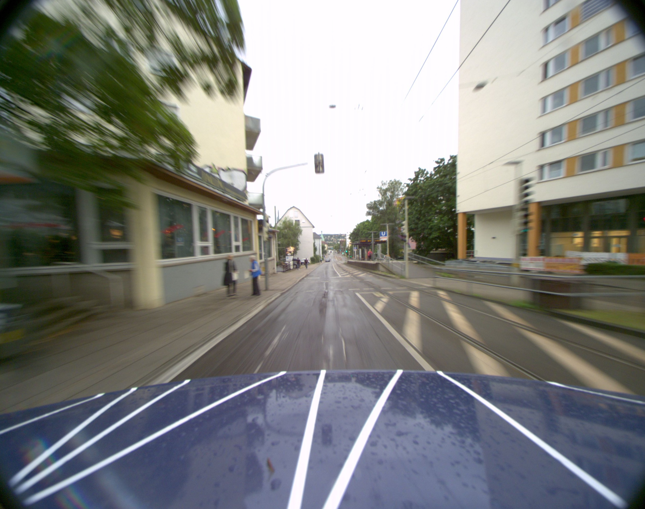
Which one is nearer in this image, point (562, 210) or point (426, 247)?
point (562, 210)

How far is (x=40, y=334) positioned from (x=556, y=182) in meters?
28.3

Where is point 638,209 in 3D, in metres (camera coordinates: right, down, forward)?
(22.58, -3.41, 16.23)

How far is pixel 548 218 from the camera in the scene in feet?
67.7

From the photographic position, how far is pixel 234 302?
27.4ft

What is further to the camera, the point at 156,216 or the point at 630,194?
the point at 630,194

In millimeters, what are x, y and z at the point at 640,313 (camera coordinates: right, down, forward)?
(8738, 1544, 6243)

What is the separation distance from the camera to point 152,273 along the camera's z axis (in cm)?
662

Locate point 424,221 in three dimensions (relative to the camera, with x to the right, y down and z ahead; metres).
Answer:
(15.33, -5.49, 34.57)

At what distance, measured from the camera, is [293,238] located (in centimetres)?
6119

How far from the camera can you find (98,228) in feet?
20.9

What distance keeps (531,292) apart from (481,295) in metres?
3.78

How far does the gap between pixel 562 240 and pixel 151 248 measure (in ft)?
103

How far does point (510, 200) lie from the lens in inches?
815

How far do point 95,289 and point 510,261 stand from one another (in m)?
31.1

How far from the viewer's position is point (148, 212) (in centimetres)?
651

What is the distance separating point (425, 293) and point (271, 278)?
12.0 metres

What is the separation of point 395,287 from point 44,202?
12.3m

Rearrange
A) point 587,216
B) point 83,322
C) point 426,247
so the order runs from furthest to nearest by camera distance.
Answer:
point 426,247 > point 587,216 > point 83,322

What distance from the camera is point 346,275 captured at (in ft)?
70.5

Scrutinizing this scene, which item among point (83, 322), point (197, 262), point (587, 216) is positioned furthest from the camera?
point (587, 216)

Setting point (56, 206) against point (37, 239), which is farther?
point (37, 239)

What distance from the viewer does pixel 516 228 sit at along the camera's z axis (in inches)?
363
